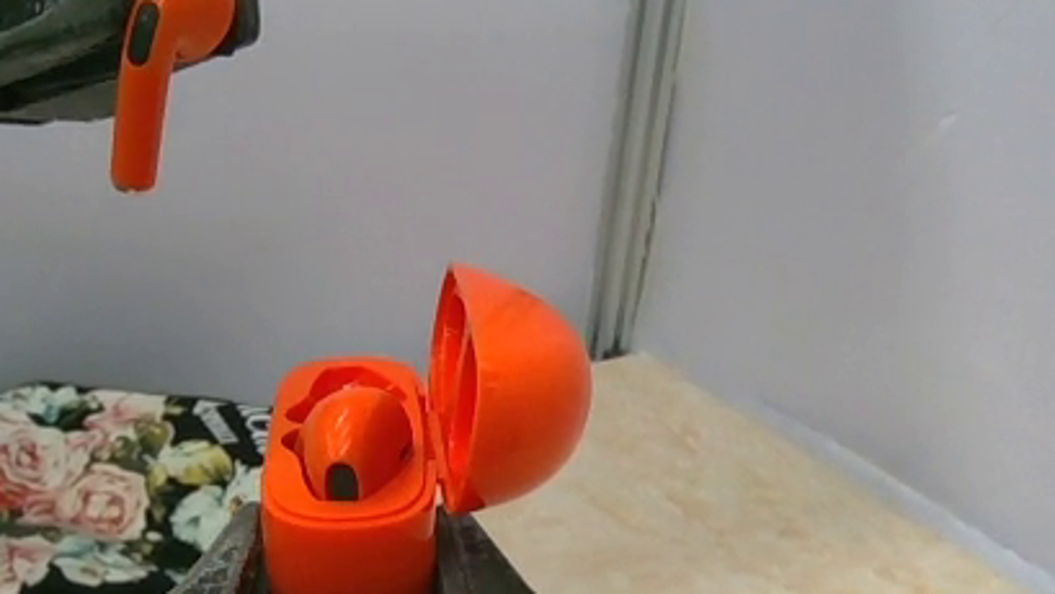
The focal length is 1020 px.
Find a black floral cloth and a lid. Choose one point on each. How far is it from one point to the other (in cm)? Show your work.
Black floral cloth: at (9, 530), depth ≈ 56.1 cm
Lid: at (506, 357), depth ≈ 11.5 cm
Gap in the image plane ≈ 24.1 cm
Depth gap = 56.1 - 11.5 = 44.6 cm
Distance = √(gap in the image plane² + depth gap²) = √(24.1² + 44.6²) = 50.7 cm
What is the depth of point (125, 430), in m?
0.630
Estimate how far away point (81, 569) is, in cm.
53.3
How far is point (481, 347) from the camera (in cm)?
11.5
